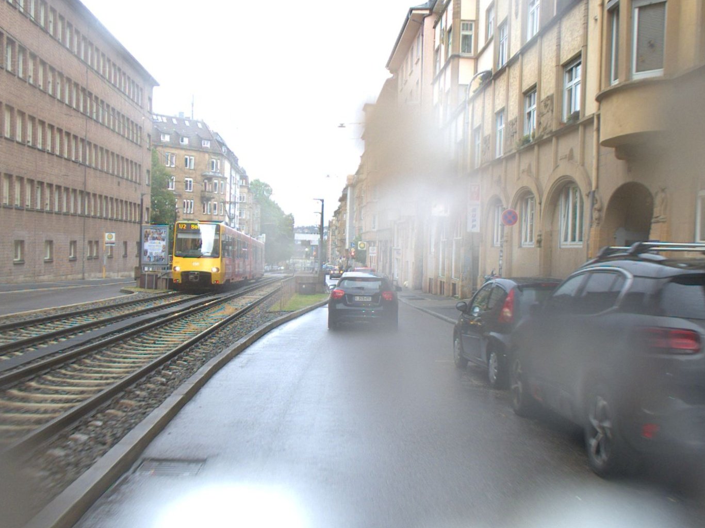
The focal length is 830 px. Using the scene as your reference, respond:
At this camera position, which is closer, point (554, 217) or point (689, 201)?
point (689, 201)

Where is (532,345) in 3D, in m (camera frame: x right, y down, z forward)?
(1.91, 0.82, 8.85)

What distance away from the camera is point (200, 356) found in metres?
14.4

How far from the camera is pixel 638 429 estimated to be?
19.6 ft

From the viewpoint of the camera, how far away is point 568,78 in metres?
24.0

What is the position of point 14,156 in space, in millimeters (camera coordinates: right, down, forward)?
(-17920, -5448, 43838)

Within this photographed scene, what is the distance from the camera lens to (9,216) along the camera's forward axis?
142ft

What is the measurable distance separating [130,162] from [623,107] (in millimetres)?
59547

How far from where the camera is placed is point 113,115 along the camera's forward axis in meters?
65.7

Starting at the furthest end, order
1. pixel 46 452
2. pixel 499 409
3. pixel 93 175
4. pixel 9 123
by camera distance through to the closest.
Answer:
pixel 93 175, pixel 9 123, pixel 499 409, pixel 46 452

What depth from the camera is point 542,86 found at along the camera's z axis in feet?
85.2

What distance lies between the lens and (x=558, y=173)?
77.2 ft

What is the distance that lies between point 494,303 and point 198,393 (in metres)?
4.56

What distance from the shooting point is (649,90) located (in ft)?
53.8

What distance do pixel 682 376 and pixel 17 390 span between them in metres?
7.68

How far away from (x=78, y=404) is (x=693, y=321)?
6.62 metres

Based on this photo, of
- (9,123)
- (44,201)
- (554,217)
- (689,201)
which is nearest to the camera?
(689,201)

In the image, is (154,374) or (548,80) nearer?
(154,374)

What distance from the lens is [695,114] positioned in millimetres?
15446

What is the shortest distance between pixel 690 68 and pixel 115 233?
52.8 m

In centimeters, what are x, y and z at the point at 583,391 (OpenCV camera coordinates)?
(190, 100, 687)

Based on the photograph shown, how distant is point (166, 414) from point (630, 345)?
4378mm

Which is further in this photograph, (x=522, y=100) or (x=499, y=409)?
(x=522, y=100)
